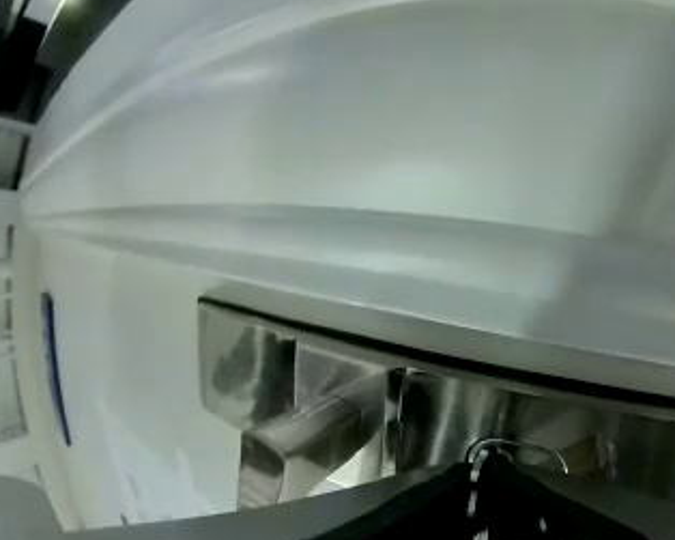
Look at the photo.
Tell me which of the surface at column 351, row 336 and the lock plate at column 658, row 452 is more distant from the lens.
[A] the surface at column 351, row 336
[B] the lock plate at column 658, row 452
[A] the surface at column 351, row 336
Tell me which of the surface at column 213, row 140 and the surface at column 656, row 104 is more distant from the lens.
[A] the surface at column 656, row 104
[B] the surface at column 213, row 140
[B] the surface at column 213, row 140
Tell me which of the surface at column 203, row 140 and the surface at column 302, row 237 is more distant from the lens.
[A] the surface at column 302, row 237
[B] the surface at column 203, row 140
[B] the surface at column 203, row 140
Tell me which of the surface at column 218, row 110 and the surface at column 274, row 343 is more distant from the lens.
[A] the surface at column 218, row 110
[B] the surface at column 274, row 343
[B] the surface at column 274, row 343
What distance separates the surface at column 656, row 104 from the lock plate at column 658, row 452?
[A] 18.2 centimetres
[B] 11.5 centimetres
[B] 11.5 centimetres
